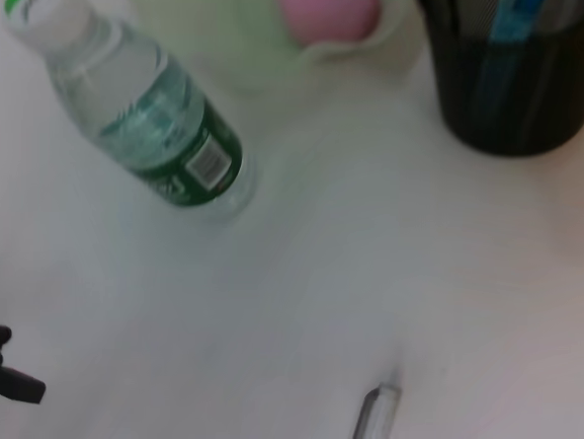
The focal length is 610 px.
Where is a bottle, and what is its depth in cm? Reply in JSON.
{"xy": [129, 96], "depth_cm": 27.4}
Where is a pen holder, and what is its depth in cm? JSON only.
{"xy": [510, 94], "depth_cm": 28.1}
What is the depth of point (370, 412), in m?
0.294
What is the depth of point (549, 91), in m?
0.277
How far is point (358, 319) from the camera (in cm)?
32.1
